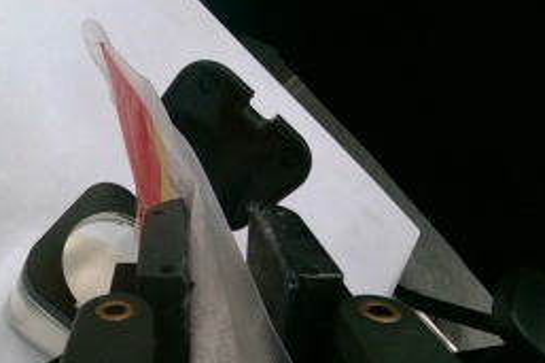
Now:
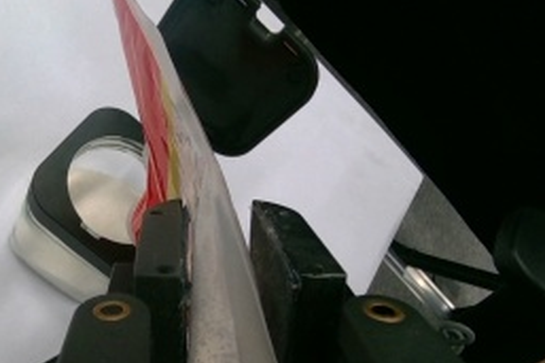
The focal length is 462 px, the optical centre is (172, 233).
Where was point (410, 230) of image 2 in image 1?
[410, 273]
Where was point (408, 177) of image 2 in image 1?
[404, 230]
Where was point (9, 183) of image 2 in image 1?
[6, 250]
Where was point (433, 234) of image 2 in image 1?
[433, 275]
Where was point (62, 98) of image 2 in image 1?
[61, 163]
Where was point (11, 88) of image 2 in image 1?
[11, 154]
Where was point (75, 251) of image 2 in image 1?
[64, 325]
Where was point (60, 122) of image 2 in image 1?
[58, 186]
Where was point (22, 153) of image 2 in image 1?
[20, 219]
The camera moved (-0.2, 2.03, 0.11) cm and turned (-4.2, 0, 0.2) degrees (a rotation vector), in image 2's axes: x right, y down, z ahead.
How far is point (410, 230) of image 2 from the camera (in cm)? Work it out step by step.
In image 1: (410, 273)
Lens distortion: small
Corrected for the turn = (410, 273) rotated by (4.2, 0, -0.2) degrees = (409, 238)
Parallax in y = 238 - 230 = 8 px, too small to triangulate
Depth ≈ 144.5 cm
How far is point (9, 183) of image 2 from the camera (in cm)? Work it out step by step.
In image 1: (6, 250)
Lens distortion: small
Corrected for the turn = (6, 250) rotated by (4.2, 0, -0.2) degrees = (6, 217)
Parallax in y = 217 - 183 = 34 px
Pixels from centre = 217 - 233 = -16 px
Depth = (focal length * move down - pixels from centre * move ahead) / parallax = (462 * 2.03 - (-16) * 0.11) / 34 = (937.86 - (-1.76)) / 34 = 939.62 / 34 = 27.6 cm
